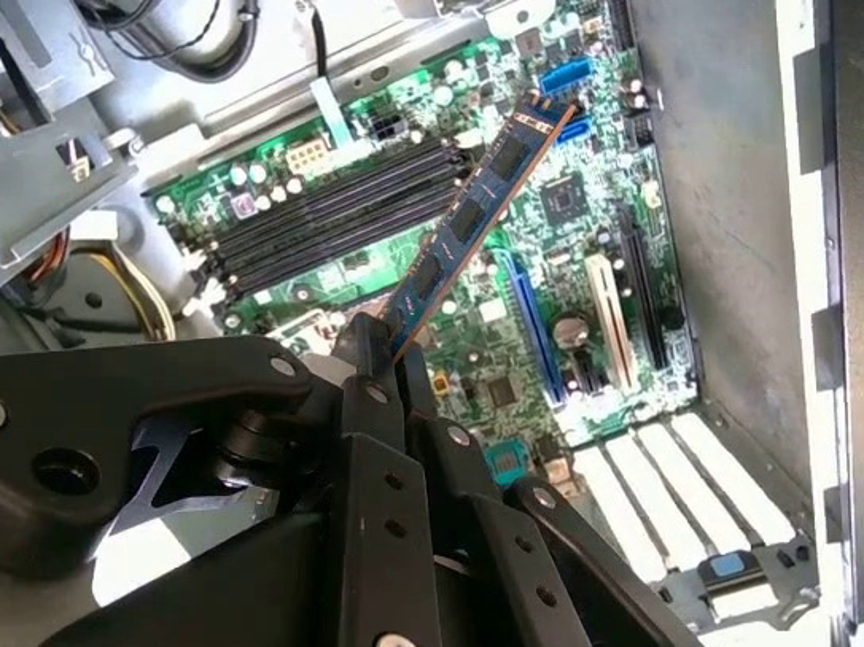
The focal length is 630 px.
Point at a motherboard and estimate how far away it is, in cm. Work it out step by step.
Position in the image: (556, 345)
Opposite edges: (382, 88), (557, 457)
Size in pixels = sqrt((557 - 382)^2 + (457 - 88)^2) = 408 px
Real size ≈ 23.5 cm
Depth = focal length * real size / size in pixels = 630 * 23.5 / 408 = 36.3 cm
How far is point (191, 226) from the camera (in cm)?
33.1
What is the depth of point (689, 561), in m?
0.306
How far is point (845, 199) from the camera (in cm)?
17.3
